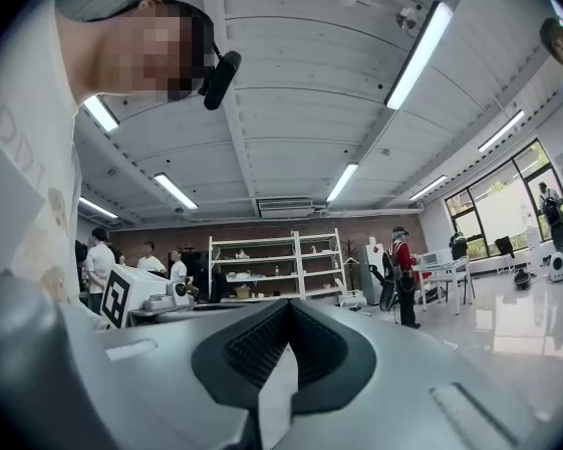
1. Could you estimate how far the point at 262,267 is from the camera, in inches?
149.4 inches
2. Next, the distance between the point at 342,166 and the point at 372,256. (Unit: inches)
92.3 inches
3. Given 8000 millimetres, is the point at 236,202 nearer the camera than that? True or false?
true
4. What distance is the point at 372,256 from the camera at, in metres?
3.373 metres
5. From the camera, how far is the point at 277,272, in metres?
3.362 metres
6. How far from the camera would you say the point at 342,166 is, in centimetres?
264.3 centimetres
